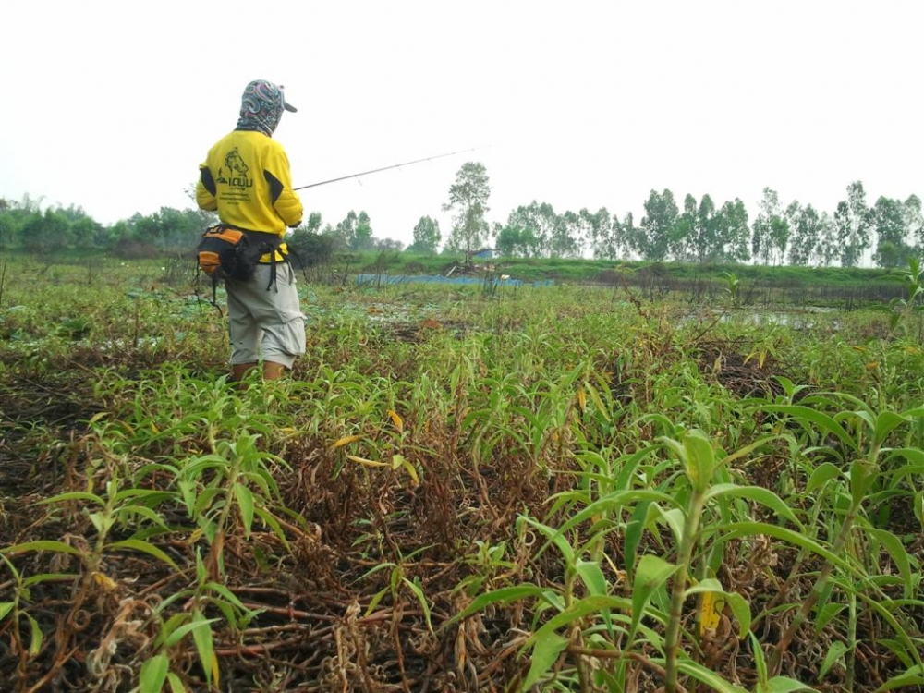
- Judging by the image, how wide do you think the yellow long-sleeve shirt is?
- Around 0.49 m
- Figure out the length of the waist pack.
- Around 0.35 m
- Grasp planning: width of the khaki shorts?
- Around 0.34 m
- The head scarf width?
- Around 0.23 m
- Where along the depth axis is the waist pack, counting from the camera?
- Around 2.79 m
